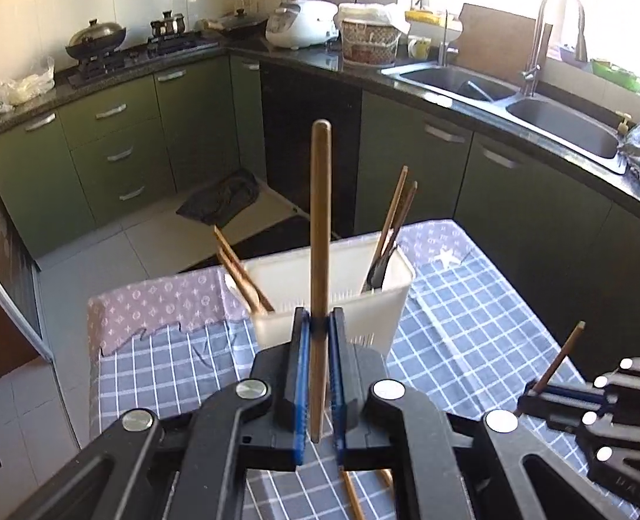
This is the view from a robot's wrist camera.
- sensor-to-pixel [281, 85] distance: 136.4 centimeters
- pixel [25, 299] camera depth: 112.8 centimeters
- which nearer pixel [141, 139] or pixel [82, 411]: pixel [82, 411]
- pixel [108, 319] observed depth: 45.6 centimeters
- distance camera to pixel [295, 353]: 9.8 centimeters
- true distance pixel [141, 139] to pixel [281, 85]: 73.0 centimeters
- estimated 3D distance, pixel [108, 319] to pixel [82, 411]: 89.5 centimeters
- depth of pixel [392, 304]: 31.3 centimeters
